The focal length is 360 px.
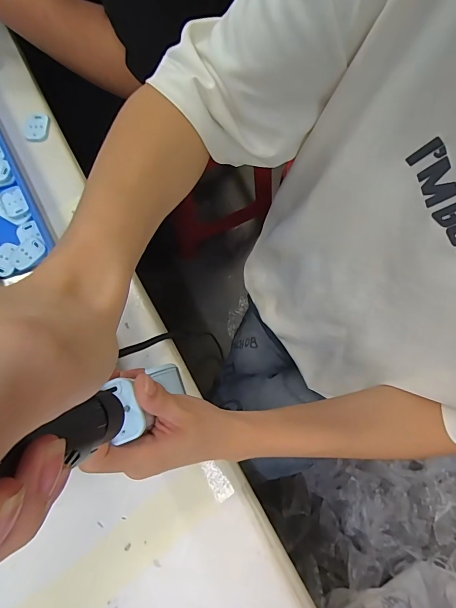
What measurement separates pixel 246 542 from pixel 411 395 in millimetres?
211

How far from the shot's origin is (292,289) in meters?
0.474

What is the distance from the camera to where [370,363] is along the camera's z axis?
40.6 centimetres

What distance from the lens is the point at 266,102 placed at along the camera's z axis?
0.827 feet

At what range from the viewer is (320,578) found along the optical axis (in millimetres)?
942

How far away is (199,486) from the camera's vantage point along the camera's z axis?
35.8 centimetres

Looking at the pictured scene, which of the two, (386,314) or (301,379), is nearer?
(386,314)

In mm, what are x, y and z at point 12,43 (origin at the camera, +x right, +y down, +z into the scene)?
(-290, -350, 481)

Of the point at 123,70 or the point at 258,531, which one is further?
the point at 123,70

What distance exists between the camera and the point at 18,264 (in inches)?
15.51

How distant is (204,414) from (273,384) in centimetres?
24.3

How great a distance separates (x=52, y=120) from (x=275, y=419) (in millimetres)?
452

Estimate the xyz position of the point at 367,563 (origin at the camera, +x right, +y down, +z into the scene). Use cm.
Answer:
(36.6, 68.0, 93.7)

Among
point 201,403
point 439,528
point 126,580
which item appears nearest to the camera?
point 201,403

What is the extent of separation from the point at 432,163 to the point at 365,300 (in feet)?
0.551

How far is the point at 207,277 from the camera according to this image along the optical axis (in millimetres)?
1149

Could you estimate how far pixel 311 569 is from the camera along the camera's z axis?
0.950 m

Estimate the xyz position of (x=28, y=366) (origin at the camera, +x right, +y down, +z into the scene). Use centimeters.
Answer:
(-3.9, 1.2, 6.9)

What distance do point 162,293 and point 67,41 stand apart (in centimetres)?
71.7

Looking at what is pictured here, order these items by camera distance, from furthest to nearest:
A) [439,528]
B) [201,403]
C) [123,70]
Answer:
1. [439,528]
2. [123,70]
3. [201,403]

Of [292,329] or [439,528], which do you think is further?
[439,528]

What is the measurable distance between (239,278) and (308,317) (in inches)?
28.16

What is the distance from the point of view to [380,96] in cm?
22.3
